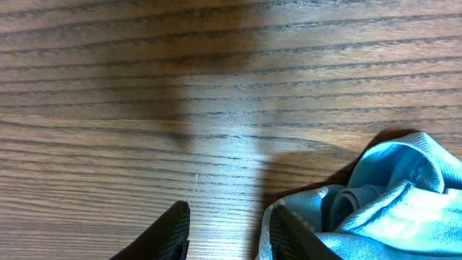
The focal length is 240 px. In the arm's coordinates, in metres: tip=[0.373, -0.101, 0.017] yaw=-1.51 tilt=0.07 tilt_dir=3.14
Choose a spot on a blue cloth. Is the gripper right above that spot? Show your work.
Blue cloth: pixel (390, 219)
Going straight down, the gripper lands at: (230, 173)
Error right in the picture: about 0.071 m
Error up in the picture: about -0.006 m
Picture right, in the arm's axes = (cos(yaw), sin(yaw)) = (cos(-1.51), sin(-1.51)) = (0.061, -0.998)
Picture up, in the arm's axes = (-sin(yaw), cos(yaw)) = (0.998, 0.061)
Move = error right * picture right + error up * picture up = 0.071 * (0.061, -0.998) + (-0.006) * (0.998, 0.061) = (-0.002, -0.071) m
Target = tip + move = (0.373, -0.101) + (-0.002, -0.071) = (0.371, -0.172) m
Distance to move = sqrt((-0.002)^2 + (-0.071)^2) = 0.071 m
Lined up (within 0.02 m)? 0.071 >= 0.02, so no
